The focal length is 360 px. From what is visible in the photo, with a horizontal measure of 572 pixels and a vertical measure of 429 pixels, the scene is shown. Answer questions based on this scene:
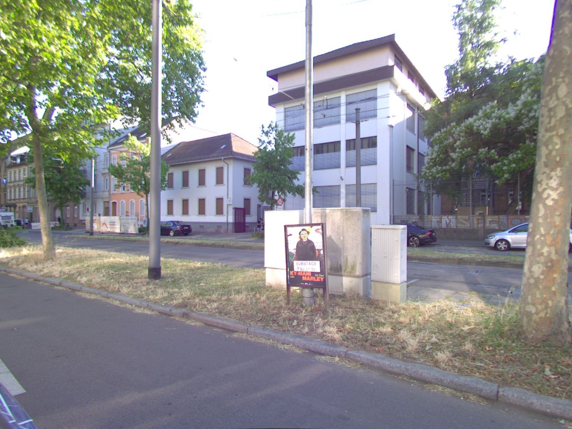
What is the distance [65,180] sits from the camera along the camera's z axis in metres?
47.8

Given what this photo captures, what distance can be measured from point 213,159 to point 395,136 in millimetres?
18745

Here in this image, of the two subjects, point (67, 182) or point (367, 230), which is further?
point (67, 182)

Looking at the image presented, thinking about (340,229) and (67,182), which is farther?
(67,182)

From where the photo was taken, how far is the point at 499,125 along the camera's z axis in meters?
21.2

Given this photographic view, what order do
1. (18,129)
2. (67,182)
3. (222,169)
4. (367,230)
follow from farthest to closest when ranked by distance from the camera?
(67,182)
(222,169)
(18,129)
(367,230)

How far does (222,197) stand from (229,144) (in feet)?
22.1

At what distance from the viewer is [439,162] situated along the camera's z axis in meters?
24.5

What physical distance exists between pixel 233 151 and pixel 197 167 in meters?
5.12

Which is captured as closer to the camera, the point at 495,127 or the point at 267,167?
the point at 495,127

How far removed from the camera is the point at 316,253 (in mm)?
4956

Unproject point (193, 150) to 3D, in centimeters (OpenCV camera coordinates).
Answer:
(-1158, -783, 4465)

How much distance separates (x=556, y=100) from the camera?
347cm

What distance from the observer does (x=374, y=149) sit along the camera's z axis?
94.5 ft

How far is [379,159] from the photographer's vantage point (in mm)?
28379

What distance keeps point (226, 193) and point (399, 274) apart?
2923 centimetres

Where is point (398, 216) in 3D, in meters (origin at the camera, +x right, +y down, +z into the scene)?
(9.33, 0.12, 29.76)

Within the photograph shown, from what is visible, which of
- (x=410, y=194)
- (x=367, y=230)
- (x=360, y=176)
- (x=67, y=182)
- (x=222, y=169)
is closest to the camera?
(x=367, y=230)

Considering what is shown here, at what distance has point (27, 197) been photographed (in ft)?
222

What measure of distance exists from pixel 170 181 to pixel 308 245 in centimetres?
4107

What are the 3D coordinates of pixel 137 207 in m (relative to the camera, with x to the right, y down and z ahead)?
(-19.68, -0.93, 47.03)

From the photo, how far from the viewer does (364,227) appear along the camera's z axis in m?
5.75

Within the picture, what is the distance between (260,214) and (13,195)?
2437 inches
